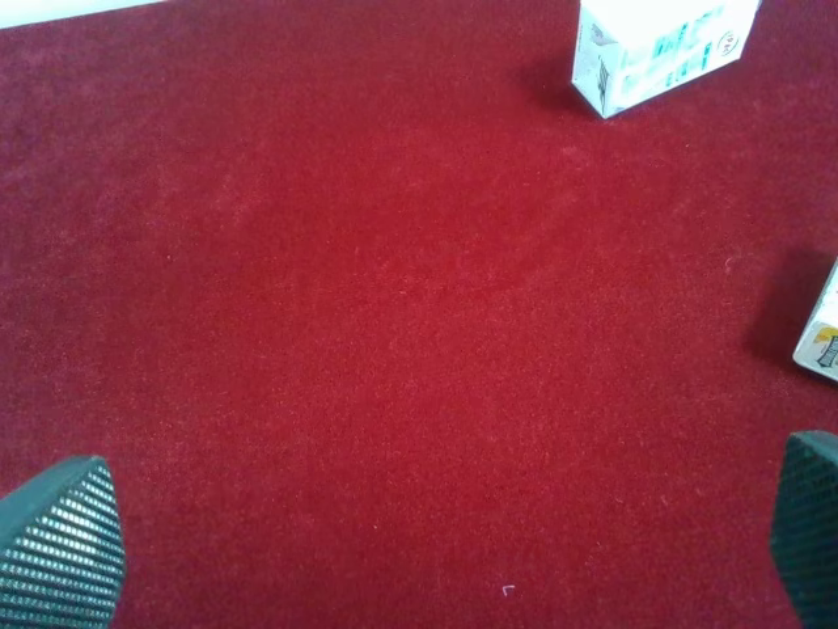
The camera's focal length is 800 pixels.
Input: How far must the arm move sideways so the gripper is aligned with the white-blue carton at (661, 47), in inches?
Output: Close to 5.7 inches to the right.
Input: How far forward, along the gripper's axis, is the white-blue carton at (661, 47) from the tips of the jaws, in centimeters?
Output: 40.9 centimeters forward.
